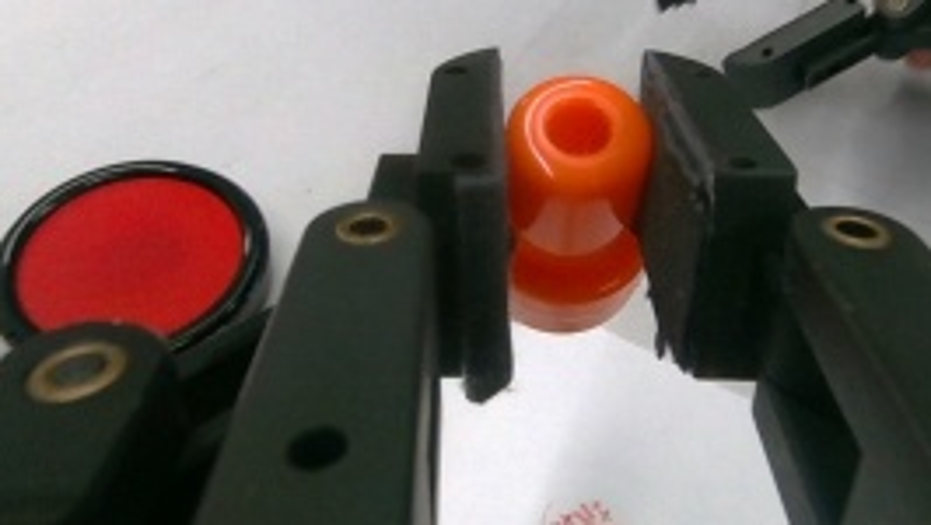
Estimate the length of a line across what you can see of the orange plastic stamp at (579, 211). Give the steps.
Actual span ~ 3.6 cm
Opposite edges: (579, 78), (579, 327)
Span in pixels = 327 - 78 = 249 px
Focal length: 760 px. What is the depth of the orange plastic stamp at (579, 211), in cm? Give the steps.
Depth = focal length * actual span / span in pixels = 760 * 3.6 / 249 = 11.0 cm
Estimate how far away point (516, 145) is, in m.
0.099
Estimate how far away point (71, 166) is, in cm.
23.1
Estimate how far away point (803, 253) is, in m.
0.073
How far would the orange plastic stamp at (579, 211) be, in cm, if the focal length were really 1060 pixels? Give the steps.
Depth = focal length * actual span / span in pixels = 1060 * 3.6 / 249 = 15.3 cm
